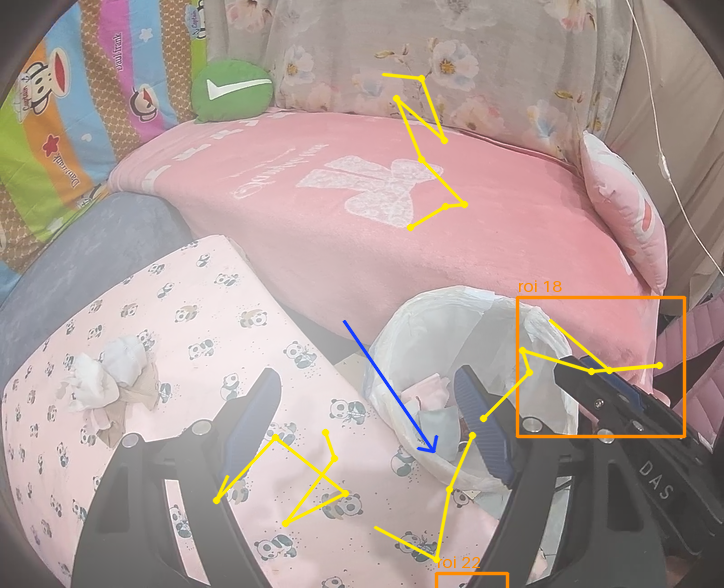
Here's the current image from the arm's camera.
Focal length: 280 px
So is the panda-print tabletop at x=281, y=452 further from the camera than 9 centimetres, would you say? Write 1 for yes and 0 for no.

1

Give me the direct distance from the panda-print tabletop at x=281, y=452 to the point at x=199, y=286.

about 25.7 centimetres

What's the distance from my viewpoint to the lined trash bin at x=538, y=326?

about 31.0 centimetres

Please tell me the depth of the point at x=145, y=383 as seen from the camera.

about 23.0 centimetres

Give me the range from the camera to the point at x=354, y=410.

about 25.2 centimetres

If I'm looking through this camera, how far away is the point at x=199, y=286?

about 34.3 centimetres

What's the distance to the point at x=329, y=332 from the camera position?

about 54.2 centimetres

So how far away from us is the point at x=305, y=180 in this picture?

about 45.5 centimetres

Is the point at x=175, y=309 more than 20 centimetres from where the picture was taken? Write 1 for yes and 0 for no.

1

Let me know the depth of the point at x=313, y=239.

about 40.2 centimetres

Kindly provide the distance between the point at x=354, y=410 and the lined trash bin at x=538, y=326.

about 24.9 centimetres

